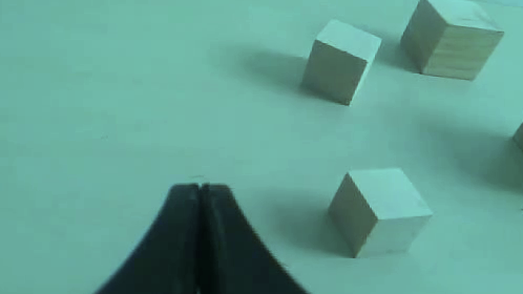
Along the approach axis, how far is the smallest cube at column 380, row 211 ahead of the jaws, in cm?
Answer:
16.2
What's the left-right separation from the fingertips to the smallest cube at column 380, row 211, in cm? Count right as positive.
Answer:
+10.6
